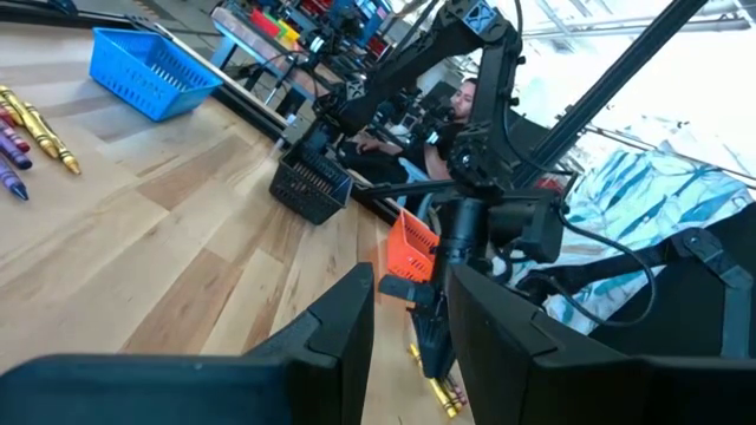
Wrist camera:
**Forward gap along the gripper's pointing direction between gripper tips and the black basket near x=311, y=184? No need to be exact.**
about 41 centimetres

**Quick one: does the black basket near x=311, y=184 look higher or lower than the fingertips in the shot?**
higher

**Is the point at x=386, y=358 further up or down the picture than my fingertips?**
down

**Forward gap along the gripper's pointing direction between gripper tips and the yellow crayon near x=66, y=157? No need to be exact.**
about 22 centimetres

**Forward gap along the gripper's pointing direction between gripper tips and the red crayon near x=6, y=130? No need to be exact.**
about 21 centimetres

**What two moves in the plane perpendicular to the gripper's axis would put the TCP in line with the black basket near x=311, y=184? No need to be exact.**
11 centimetres left, 8 centimetres down

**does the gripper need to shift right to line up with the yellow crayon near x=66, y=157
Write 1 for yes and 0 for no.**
0

